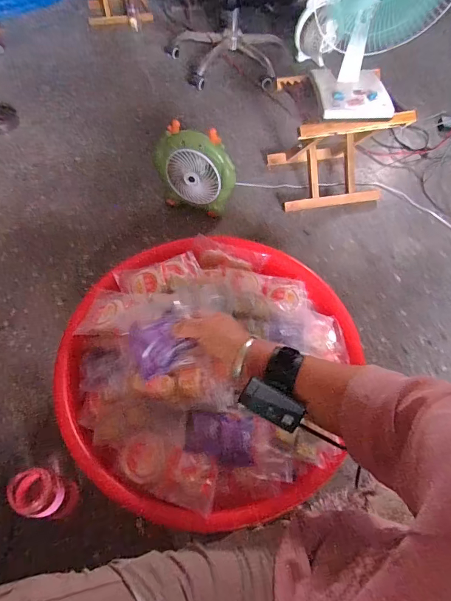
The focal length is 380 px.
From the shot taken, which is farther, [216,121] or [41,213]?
[216,121]

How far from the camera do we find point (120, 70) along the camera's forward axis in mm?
1709

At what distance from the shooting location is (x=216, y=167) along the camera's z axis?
1.076m

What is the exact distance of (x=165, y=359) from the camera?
1.731ft

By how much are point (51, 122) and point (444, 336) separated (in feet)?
5.121

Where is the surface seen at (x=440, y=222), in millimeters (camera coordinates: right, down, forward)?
(661, -240, 1166)

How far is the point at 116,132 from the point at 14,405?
41.95 inches

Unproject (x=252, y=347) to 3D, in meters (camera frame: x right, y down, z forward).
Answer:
(0.033, 0.058, 0.467)

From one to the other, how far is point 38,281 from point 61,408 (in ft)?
1.695

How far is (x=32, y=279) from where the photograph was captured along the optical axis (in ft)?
3.585

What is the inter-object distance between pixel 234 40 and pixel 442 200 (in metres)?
1.108

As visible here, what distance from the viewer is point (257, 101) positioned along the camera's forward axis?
163.7 centimetres

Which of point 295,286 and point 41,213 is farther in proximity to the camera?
point 41,213

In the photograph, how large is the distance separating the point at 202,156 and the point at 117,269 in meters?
0.421

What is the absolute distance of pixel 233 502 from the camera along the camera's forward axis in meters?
0.627

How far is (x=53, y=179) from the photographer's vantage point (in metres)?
1.317

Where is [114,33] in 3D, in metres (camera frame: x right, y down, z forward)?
(-0.572, -1.380, 1.958)

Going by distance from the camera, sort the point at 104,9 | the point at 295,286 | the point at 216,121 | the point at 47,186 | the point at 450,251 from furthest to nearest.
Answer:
the point at 104,9, the point at 216,121, the point at 47,186, the point at 450,251, the point at 295,286

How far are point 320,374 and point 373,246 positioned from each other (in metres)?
0.845

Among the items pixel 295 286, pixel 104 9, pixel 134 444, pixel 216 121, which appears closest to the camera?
pixel 134 444

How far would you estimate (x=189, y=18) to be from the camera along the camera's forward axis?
1997 mm

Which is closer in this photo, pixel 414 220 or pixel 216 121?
pixel 414 220

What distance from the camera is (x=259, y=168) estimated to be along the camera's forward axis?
1330mm
